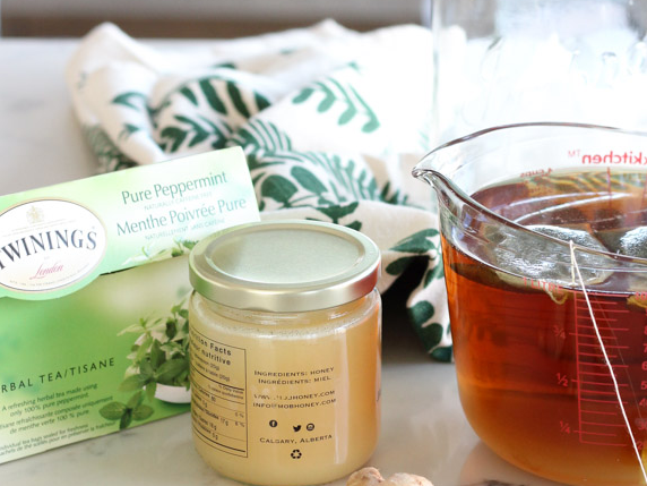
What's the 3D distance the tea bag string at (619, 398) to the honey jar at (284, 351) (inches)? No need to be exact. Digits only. 5
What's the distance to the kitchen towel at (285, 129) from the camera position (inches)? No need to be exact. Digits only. 38
